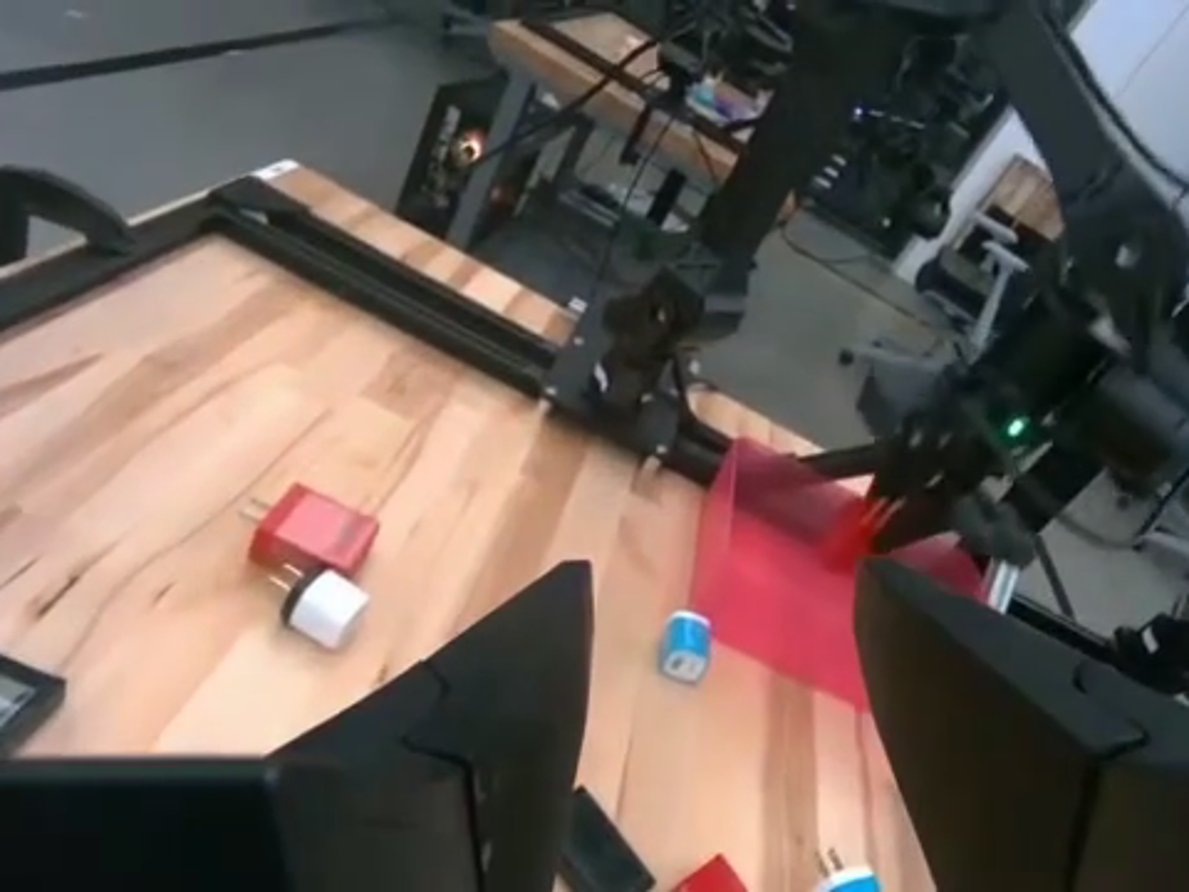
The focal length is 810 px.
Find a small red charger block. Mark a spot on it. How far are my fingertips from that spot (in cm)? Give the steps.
Where the fingertips would meet: at (735, 594), depth ≈ 11.0 cm
Small red charger block: at (318, 533), depth ≈ 45.6 cm
Ahead = object depth − fingertip depth = 45.6 − 11.0 = 34.6 cm
Right of the fingertips ≈ -20.5 cm
Down from the fingertips ≈ 2.7 cm
Distance = √(ahead² + right² + down²) = √(34.6² + (-20.5)² + 2.7²) = 40.3 cm
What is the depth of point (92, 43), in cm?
278.5
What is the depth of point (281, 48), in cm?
357.8
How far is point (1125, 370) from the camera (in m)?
0.46
